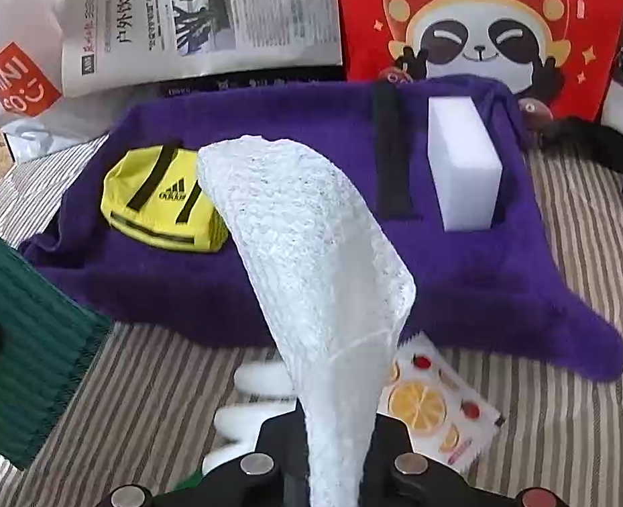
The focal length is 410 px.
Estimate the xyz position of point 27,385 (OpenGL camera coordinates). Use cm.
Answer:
(-13.3, -5.8, -15.2)

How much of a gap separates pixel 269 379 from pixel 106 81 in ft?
1.03

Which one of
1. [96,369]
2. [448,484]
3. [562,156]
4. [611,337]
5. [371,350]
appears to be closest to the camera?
[448,484]

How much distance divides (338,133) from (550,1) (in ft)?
0.66

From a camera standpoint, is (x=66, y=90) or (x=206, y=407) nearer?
(x=206, y=407)

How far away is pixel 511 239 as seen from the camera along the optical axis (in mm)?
212

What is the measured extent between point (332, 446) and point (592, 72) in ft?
1.10

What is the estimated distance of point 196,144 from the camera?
0.35 m

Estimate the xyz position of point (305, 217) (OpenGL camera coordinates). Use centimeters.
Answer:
(-0.1, 0.8, -9.4)

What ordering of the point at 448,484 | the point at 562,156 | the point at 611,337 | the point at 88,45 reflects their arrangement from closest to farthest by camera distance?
the point at 448,484, the point at 611,337, the point at 562,156, the point at 88,45

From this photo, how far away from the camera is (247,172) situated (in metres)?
0.10

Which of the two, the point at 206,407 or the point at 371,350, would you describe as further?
the point at 206,407

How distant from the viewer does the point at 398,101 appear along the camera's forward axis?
0.31 metres

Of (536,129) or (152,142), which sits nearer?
(536,129)

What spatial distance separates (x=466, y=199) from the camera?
22.5 cm

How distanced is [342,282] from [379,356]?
0.02m

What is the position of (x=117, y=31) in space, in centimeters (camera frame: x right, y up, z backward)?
(-18.8, 21.4, -32.4)

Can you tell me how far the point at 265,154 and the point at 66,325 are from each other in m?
0.13

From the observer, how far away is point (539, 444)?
0.514 ft

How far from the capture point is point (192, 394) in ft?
0.67

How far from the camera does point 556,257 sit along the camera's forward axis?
0.23 meters

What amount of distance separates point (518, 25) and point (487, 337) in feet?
0.77

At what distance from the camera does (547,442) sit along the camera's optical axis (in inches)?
6.15
